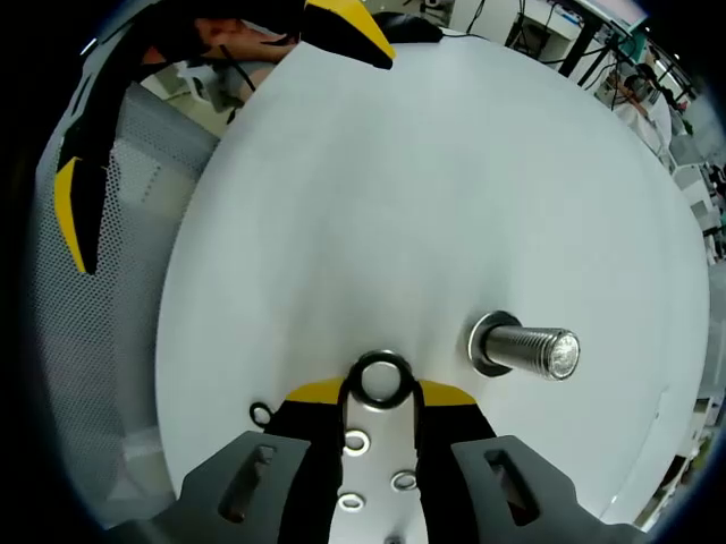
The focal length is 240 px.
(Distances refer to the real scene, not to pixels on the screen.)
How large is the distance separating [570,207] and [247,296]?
0.804 feet

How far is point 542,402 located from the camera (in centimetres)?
11.6

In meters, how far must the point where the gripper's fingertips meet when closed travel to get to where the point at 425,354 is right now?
0.032

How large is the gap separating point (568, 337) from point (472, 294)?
2.82 inches

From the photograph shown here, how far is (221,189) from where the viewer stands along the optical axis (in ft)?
0.486

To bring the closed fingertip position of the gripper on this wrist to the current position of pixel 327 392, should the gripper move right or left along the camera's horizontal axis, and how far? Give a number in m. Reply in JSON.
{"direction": "left", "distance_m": 0.022}

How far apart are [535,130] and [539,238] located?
0.115m

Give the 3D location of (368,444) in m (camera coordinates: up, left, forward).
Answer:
(-0.099, 0.002, 0.117)

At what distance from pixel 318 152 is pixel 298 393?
149 millimetres

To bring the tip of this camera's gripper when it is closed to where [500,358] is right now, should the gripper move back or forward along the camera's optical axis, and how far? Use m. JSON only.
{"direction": "back", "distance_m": 0.031}

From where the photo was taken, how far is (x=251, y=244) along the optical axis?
0.457 feet

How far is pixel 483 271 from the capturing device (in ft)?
0.434

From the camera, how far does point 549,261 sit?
13.2 centimetres

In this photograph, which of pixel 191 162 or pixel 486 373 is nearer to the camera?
pixel 486 373

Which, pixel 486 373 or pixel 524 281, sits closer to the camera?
pixel 486 373

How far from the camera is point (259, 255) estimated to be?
138 millimetres

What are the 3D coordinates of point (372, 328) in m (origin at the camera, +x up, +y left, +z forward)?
(-0.028, -0.001, 0.129)

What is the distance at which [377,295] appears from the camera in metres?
0.132

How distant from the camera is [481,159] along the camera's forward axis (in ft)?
0.476

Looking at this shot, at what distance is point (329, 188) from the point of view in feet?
0.471

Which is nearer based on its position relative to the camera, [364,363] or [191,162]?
[364,363]

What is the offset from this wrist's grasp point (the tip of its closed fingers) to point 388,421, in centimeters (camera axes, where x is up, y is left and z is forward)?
(-2.0, -0.6, -0.6)

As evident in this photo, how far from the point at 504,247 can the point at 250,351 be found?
17.0 cm

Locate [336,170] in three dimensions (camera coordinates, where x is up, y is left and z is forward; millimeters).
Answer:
(70, 23, 146)
